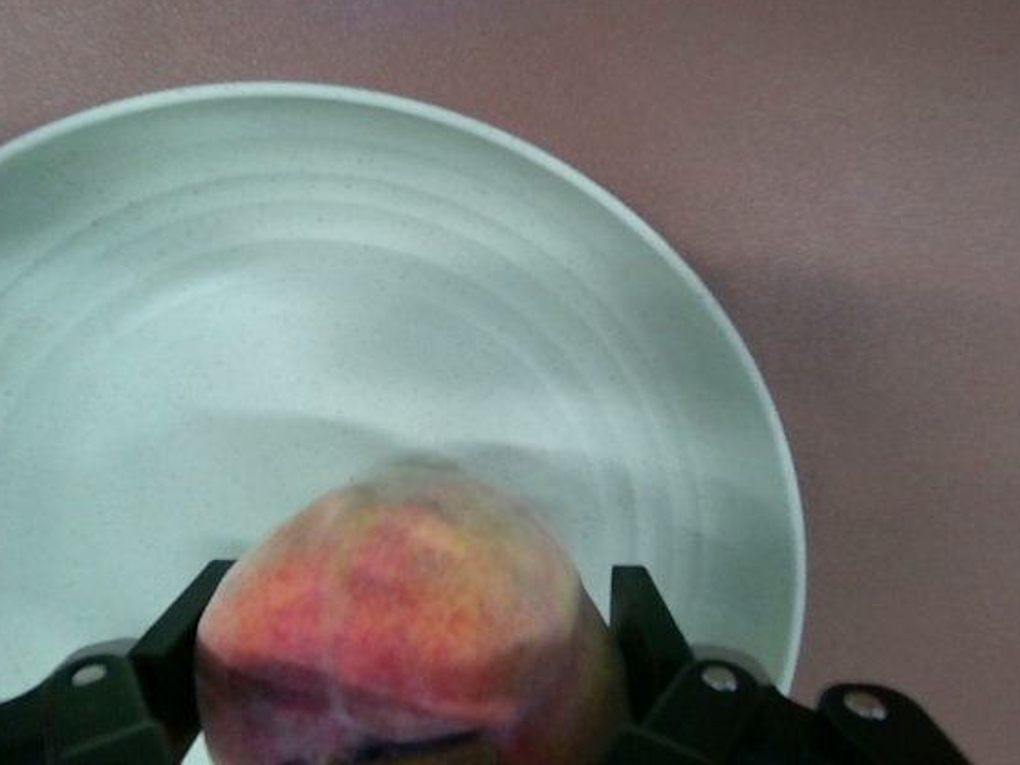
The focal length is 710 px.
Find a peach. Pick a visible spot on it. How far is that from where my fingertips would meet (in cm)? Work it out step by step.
Where the fingertips would meet: pixel (434, 586), depth ≈ 16.4 cm
Peach: pixel (412, 617), depth ≈ 10.7 cm
Forward = object depth − fingertip depth = 10.7 − 16.4 = -5.7 cm
Right of the fingertips ≈ 0.1 cm
Down from the fingertips ≈ -1.6 cm
Distance = √(forward² + right² + down²) = √((-5.7)² + 0.1² + (-1.6)²) = 5.9 cm
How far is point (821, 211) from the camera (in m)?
0.173
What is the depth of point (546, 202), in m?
0.148
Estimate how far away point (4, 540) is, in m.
0.167
